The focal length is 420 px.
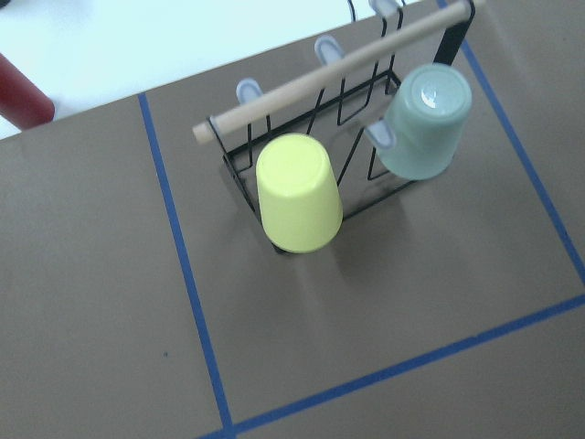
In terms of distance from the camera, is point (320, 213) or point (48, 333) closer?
point (320, 213)

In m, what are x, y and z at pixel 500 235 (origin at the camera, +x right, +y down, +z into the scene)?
(0.230, 0.016, 0.469)

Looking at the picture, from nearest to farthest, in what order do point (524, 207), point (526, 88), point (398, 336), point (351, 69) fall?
point (351, 69) → point (398, 336) → point (524, 207) → point (526, 88)

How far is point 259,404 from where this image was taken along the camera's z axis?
1.430ft

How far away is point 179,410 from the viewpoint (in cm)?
43.8

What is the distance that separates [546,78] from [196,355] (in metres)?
0.524

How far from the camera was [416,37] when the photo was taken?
332mm

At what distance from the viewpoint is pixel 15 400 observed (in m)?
0.449

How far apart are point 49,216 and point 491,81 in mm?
555

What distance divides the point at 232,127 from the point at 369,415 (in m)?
0.313

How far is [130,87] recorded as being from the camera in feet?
2.172

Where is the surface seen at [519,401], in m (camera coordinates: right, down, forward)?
(0.228, 0.181, 0.425)

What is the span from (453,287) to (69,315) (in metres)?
0.423

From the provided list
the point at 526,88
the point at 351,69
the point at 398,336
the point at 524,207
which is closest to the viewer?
the point at 351,69

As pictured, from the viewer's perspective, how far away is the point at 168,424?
43.5 cm

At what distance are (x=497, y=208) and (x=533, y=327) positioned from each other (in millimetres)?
133

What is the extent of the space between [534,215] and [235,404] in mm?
384

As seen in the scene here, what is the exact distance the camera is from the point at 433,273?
46.2 cm

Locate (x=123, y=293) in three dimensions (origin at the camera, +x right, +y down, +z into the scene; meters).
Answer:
(-0.188, 0.080, 0.473)

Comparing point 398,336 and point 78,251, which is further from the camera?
point 78,251

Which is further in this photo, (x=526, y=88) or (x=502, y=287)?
(x=526, y=88)

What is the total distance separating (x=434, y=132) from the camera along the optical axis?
1.121 feet

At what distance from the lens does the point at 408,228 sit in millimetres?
476
